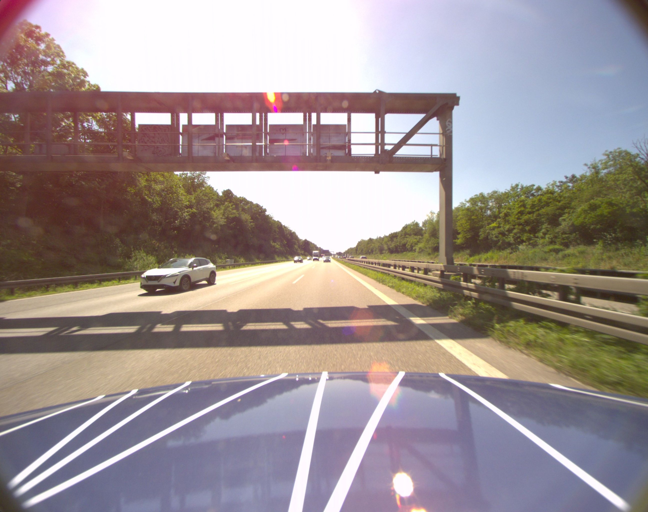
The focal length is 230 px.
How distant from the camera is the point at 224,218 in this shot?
4722 centimetres

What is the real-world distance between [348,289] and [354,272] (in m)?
10.1

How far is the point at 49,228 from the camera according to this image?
19.8 m

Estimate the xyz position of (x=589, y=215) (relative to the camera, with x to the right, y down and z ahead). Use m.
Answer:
(27.89, -4.51, 23.98)

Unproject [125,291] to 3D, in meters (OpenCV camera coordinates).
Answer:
(-10.75, 1.79, 12.27)

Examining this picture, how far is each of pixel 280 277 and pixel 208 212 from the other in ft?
102

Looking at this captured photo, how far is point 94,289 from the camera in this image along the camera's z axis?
1322cm

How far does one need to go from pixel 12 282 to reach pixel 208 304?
13313mm

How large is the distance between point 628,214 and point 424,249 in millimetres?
48329

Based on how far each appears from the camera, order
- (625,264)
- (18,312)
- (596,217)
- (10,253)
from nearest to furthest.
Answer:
(18,312)
(10,253)
(625,264)
(596,217)

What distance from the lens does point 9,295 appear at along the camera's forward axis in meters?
10.3

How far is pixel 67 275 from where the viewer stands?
51.7ft

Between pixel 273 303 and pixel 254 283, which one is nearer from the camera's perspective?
pixel 273 303

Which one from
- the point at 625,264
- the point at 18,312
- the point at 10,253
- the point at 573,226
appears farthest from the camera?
the point at 573,226

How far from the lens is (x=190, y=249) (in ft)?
119

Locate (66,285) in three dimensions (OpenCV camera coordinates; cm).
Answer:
(-1668, 174, 1467)

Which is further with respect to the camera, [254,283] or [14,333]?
[254,283]

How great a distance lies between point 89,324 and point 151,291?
15.4 ft

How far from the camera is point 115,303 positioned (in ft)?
29.8

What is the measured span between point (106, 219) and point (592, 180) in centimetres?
6865

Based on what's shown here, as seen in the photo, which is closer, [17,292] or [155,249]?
[17,292]

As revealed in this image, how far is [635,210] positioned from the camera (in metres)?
22.0

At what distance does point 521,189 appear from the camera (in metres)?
45.8
